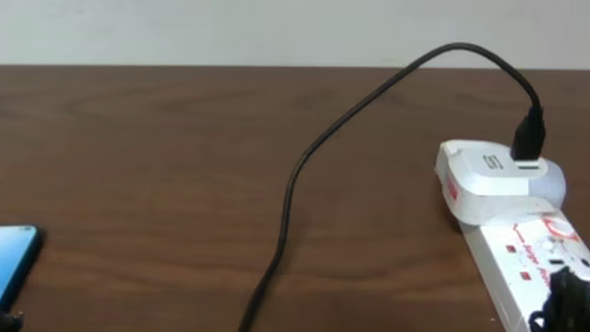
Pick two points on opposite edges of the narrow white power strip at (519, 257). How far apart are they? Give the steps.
Actual size: about 6.4 cm
Opposite edges: (481, 275), (574, 232)
Size in pixels = sqrt((574 - 481)^2 + (275 - 232)^2) = 102 px
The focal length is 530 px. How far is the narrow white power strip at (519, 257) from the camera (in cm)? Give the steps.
Distance = focal length * actual size / size in pixels = 530 * 6.4 / 102 = 33.3 cm
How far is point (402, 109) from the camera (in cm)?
52.2
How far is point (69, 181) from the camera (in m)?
0.425
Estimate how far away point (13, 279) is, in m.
0.322
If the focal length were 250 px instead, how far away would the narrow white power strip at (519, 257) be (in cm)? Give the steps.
Distance = focal length * actual size / size in pixels = 250 * 6.4 / 102 = 15.7 cm
